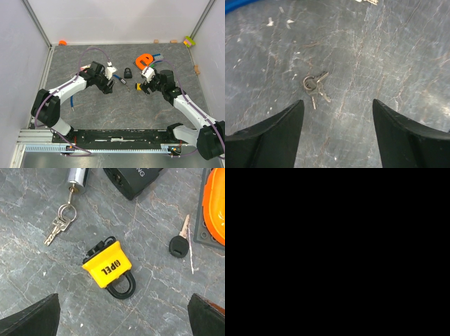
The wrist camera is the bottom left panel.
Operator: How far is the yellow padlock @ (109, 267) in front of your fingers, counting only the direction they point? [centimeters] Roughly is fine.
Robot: 8 cm
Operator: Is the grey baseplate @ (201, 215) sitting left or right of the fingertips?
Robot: right
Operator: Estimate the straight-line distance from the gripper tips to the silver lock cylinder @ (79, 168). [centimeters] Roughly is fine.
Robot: 18 cm
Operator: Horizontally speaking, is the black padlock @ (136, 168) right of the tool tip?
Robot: yes
